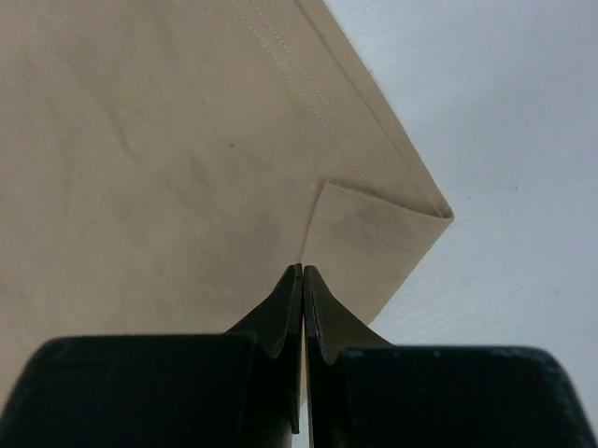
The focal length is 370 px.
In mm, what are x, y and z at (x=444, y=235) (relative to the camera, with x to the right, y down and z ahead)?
(73, 3, 195)

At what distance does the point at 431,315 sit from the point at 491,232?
5.6 cm

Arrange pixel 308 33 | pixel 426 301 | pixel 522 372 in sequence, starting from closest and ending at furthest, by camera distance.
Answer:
pixel 522 372 < pixel 308 33 < pixel 426 301

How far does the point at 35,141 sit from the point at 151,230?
6.4cm

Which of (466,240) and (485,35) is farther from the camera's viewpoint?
(466,240)

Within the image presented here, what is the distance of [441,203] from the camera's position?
0.19 meters

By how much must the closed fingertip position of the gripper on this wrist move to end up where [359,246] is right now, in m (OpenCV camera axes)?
(0.029, -0.009, 0.042)

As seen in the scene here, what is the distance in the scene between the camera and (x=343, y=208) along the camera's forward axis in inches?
7.30

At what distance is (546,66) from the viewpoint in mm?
176

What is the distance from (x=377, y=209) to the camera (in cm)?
18.7

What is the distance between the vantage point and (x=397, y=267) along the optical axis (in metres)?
0.20

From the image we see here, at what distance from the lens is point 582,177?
0.19 metres

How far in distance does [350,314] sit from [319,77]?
4.70 inches

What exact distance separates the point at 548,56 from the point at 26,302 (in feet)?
0.94

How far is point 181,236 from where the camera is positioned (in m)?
0.18

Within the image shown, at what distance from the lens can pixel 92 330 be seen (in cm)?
19.2

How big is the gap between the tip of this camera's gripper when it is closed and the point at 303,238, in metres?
0.04

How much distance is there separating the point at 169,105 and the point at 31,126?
0.205ft

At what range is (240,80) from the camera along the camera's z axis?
6.53 inches

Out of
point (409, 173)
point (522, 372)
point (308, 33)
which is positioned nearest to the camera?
point (522, 372)

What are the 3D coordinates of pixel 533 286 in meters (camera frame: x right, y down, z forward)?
(0.130, 0.032, 0.208)

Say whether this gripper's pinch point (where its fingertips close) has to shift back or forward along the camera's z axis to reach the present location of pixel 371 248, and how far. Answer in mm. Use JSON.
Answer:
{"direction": "forward", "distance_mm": 43}

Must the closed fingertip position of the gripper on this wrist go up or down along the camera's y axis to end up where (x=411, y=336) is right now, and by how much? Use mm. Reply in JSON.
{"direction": "down", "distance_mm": 43}

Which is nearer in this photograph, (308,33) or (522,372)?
(522,372)

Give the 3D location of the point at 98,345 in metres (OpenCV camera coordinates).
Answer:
(-0.019, 0.011, 0.034)

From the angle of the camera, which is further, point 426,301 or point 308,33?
point 426,301

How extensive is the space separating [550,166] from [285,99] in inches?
5.57
